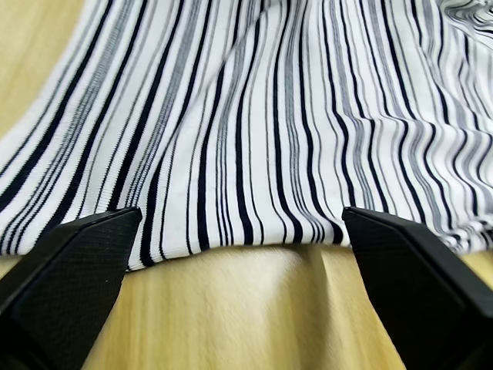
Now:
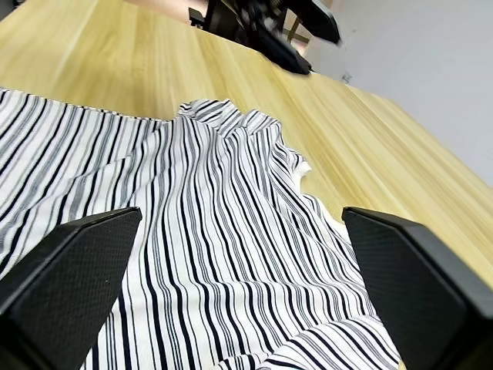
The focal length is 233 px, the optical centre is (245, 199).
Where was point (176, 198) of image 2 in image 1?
[321, 60]
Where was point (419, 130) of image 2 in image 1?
out of view
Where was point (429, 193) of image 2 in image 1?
out of view
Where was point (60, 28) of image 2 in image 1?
out of view
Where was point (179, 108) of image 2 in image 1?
out of view
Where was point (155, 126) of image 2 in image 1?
out of view
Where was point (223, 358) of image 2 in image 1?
hidden
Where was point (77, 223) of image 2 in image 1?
on the gripper
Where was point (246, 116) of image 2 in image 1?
out of view
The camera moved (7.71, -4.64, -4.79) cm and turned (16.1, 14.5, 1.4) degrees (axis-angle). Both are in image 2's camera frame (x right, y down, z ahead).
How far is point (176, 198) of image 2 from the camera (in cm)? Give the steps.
Match in image 1: (321, 60)
Lens distortion: small
Without the rotation = (321, 60) rotated by (-16.1, -14.5, -1.4) degrees = (252, 141)
Shift in x = 252 - 176 = 76 px
Pixels from centre = 252 - 245 = 7 px
Depth = (focal length * move right - pixels from centre * move ahead) / shift = (233 * 7.71 - 7 * (-4.79)) / 76 = (1796.43 - (-33.53)) / 76 = 1829.96 / 76 = 24.1 cm
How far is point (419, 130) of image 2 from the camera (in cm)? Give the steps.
Match in image 1: out of view, so can't triangulate
Depth: about 86.1 cm
